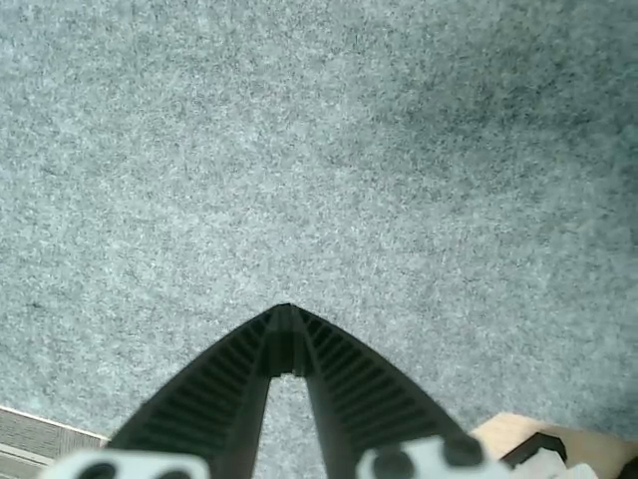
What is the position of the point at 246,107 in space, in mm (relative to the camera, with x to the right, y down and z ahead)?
(-35, -66, 223)

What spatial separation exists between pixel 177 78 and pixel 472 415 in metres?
0.234

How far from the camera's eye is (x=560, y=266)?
0.223 m

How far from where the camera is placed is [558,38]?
0.198m

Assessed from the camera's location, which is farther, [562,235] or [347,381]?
[562,235]

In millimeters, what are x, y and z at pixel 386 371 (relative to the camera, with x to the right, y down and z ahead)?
(15, 29, 99)

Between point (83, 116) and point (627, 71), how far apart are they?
26.2 cm

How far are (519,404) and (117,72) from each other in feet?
0.887

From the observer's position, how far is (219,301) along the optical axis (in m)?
0.251

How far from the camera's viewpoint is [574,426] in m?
0.240

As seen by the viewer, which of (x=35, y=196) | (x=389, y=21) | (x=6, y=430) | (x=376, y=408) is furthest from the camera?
(x=6, y=430)

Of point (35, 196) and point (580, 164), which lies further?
point (35, 196)

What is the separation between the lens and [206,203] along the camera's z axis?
0.780 feet

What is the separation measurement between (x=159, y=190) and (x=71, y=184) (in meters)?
0.050

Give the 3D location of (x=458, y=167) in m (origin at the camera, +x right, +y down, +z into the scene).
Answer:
(0.068, -0.036, 0.217)

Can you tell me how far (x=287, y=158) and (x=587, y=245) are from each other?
153 millimetres

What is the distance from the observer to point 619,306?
224 mm

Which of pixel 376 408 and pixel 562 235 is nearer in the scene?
pixel 376 408

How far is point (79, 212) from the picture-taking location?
0.248 metres

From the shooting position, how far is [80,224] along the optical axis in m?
0.250

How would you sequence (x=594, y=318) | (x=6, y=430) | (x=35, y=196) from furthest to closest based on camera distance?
1. (x=6, y=430)
2. (x=35, y=196)
3. (x=594, y=318)

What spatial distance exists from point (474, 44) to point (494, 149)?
4.8 cm

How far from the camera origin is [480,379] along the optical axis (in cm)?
24.1
